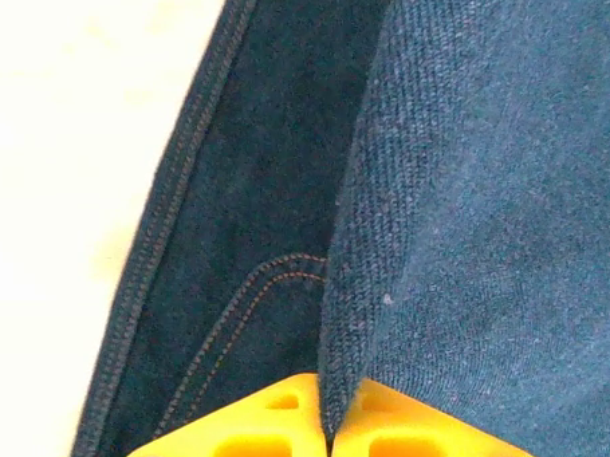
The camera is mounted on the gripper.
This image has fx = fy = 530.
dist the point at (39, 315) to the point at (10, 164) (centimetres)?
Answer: 7.1
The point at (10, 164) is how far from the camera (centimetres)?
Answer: 24.6
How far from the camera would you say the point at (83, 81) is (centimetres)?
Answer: 25.1
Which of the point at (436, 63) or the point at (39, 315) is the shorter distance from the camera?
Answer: point at (436, 63)
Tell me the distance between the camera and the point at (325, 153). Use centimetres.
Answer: 23.8
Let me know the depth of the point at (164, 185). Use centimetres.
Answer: 23.8
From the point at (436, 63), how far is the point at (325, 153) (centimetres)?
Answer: 16.1
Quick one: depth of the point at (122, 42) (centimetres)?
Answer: 25.4
